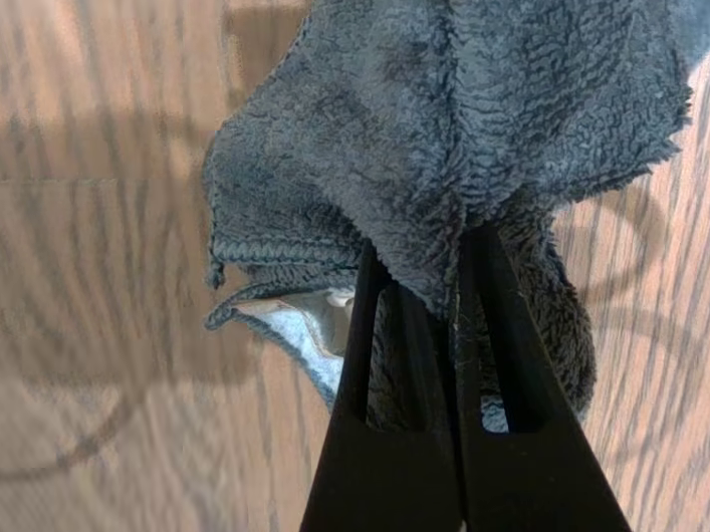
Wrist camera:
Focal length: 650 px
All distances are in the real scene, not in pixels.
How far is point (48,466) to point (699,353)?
23.3 centimetres.
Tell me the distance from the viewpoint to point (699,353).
21.4 centimetres.
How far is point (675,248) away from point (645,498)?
10.9 centimetres.
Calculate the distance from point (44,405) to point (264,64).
14.1 centimetres.
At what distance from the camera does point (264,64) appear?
17.0 centimetres.
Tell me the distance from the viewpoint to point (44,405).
22.4 centimetres.
